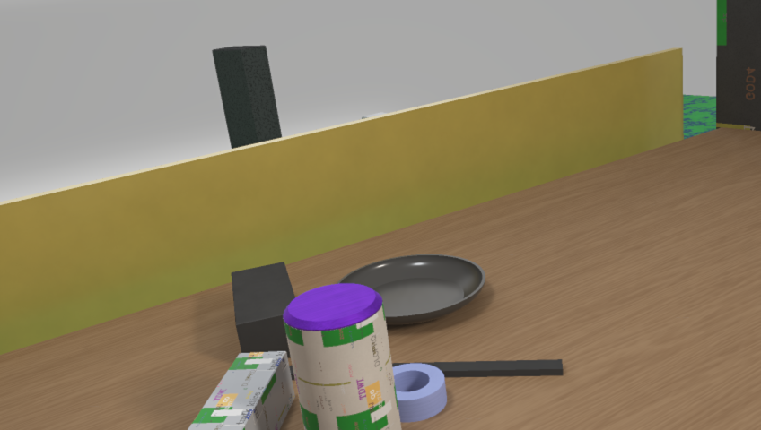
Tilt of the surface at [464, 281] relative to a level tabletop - 28°
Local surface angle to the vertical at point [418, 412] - 0°
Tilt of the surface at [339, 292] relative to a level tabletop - 0°
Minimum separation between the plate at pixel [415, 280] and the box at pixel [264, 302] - 38 millimetres
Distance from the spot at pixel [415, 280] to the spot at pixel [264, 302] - 185 millimetres
